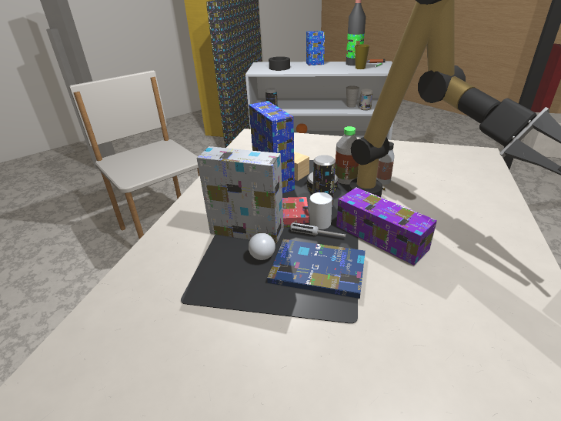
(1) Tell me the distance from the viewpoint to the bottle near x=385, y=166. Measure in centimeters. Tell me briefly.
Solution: Looks like 99.4 centimetres.
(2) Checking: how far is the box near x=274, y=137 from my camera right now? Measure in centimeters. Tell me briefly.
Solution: Roughly 89.9 centimetres from the viewpoint.
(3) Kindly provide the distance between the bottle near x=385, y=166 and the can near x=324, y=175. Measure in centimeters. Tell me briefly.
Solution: Estimated: 23.0 centimetres.
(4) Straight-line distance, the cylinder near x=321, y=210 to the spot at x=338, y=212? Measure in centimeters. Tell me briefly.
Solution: Around 4.3 centimetres.
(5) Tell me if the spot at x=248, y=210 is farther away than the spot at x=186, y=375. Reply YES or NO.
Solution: YES
